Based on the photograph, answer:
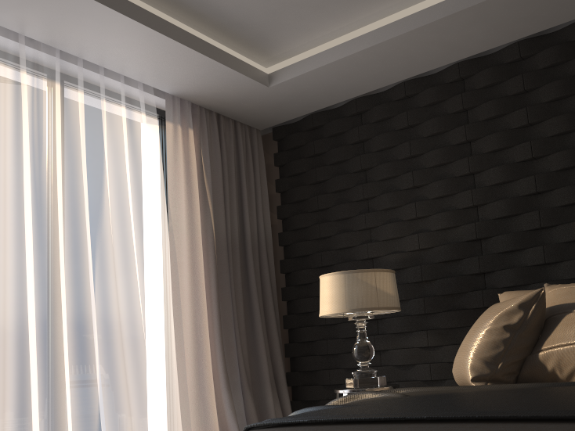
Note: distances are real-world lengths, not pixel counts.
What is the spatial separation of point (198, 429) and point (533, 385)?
2510 mm

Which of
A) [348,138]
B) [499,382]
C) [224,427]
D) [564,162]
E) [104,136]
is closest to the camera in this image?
[499,382]

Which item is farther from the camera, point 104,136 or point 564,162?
point 104,136

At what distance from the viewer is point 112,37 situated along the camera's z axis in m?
3.74

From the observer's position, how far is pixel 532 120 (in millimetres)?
3749

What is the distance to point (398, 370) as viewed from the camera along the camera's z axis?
422 cm

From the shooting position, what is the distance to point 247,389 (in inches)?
176

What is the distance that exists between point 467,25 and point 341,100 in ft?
4.04

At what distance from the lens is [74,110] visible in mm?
3890

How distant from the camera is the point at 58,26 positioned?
3.61 m

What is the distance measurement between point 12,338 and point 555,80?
122 inches

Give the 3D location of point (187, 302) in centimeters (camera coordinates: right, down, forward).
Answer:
(-61, 54, 435)

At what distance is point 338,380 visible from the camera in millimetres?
4522

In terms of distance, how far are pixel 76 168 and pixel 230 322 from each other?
54.7 inches

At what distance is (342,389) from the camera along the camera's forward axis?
3.67 meters

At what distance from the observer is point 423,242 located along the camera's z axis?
13.7 feet

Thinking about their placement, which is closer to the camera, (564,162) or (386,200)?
(564,162)

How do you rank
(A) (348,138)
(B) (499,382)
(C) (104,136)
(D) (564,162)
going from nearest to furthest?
(B) (499,382) < (D) (564,162) < (C) (104,136) < (A) (348,138)

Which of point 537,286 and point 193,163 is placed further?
point 193,163

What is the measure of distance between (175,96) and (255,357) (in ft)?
5.87

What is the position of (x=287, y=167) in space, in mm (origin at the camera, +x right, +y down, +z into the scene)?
(2, -347, 5070)

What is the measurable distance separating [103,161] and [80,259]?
0.58 metres

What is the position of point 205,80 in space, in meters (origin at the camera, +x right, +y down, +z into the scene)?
(-0.49, -0.82, 4.33)
